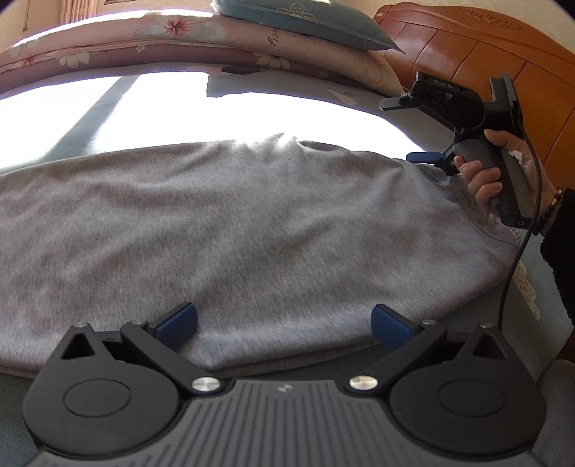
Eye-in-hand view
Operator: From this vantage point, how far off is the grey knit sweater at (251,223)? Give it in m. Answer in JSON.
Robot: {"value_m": 0.20}
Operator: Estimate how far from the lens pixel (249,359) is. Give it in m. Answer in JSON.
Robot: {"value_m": 0.13}
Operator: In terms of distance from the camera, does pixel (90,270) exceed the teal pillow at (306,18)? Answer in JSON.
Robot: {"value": false}
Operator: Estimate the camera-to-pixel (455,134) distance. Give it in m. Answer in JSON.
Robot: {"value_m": 0.26}
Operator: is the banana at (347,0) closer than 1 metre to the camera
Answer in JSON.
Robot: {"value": null}
